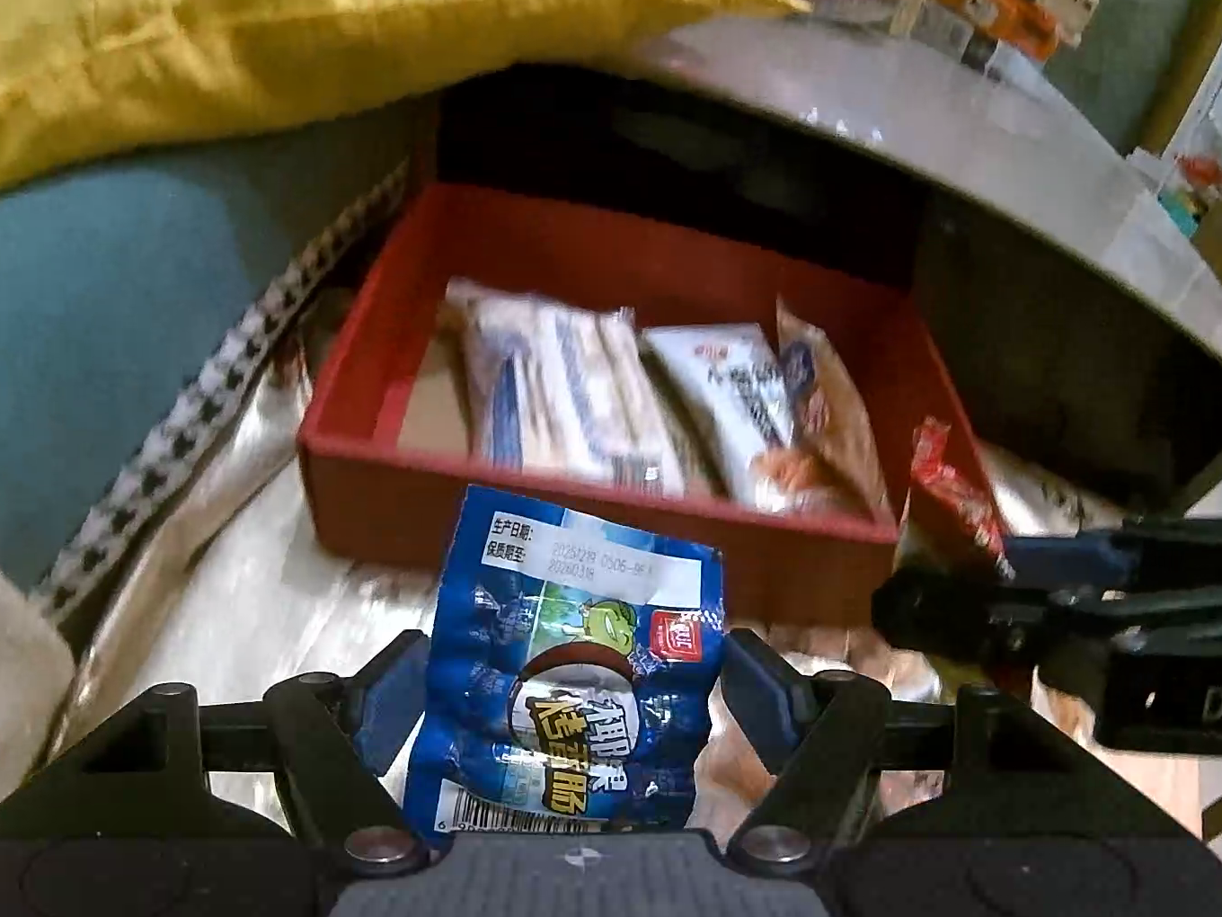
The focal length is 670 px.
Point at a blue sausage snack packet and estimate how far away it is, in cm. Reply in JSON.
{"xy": [575, 654], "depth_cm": 13.8}
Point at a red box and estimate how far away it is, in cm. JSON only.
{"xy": [381, 501], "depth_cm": 22.7}
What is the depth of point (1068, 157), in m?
0.41
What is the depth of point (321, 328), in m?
0.30
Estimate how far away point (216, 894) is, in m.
0.05
